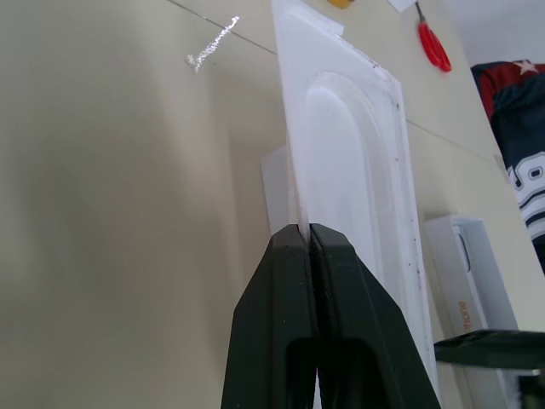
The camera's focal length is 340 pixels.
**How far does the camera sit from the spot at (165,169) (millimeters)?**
Approximately 154 millimetres.

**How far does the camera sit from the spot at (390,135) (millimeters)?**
Approximately 178 millimetres.

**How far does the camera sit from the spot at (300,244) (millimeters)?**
Approximately 78 millimetres.

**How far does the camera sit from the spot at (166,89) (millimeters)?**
Approximately 167 millimetres.

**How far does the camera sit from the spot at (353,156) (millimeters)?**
Approximately 161 millimetres.

